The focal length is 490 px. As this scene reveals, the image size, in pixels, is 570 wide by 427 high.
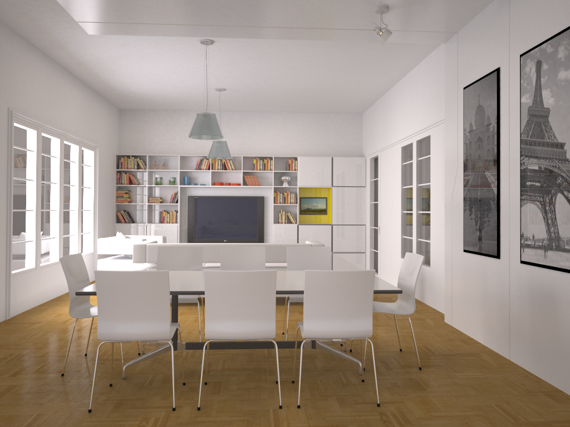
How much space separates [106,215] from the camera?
984cm

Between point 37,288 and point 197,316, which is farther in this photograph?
point 37,288

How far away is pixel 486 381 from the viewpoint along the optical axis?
3827 millimetres

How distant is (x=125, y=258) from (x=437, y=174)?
5.15m

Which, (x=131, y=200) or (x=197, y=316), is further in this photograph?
(x=131, y=200)

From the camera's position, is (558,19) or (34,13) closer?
(558,19)

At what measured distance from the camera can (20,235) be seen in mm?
6313

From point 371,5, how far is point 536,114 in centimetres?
191

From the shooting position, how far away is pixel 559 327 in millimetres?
3668

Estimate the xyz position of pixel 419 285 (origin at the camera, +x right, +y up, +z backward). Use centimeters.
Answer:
(198, -121, -725)

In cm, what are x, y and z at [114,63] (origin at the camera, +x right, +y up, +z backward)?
(-253, 209, -735)

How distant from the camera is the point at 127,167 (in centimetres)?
1049

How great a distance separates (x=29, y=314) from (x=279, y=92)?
5495 mm

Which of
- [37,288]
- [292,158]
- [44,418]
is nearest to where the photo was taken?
[44,418]

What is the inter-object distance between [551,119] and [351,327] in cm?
219

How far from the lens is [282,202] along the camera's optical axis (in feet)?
35.0

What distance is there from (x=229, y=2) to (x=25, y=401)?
378cm

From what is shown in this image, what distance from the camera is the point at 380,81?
8334 mm

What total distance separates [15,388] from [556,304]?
13.3 ft

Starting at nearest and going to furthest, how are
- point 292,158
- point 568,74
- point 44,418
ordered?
point 44,418
point 568,74
point 292,158

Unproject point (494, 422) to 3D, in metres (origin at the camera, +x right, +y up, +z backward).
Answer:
(1.31, -1.37, -3.08)

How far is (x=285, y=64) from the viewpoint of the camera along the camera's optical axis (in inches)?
291

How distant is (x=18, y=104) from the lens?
615cm
